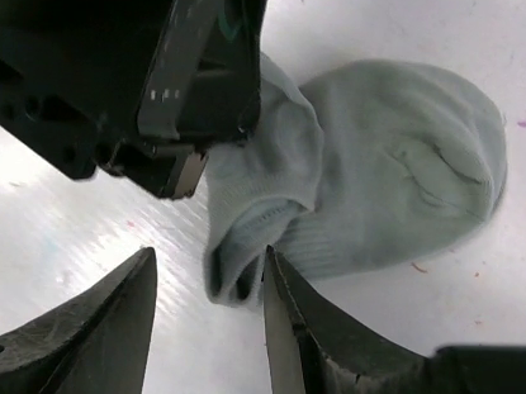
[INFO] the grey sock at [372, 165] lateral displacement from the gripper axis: Right: 5.8 centimeters
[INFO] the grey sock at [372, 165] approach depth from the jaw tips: 4.6 centimeters
